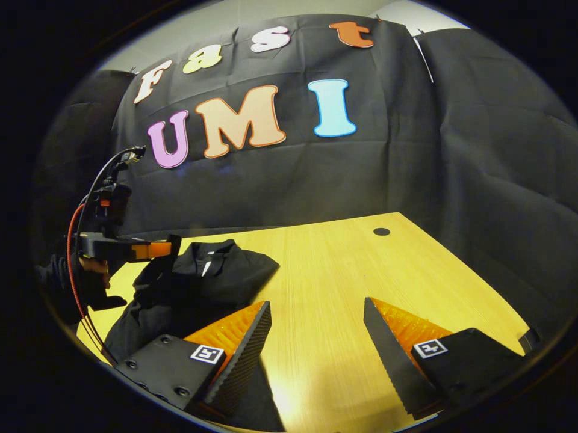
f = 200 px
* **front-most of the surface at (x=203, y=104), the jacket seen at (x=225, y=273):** the jacket seen at (x=225, y=273)
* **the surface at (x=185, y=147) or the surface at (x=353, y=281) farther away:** the surface at (x=185, y=147)
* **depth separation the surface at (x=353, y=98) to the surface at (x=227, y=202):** 22.7 centimeters
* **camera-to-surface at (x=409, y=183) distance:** 71.3 centimeters
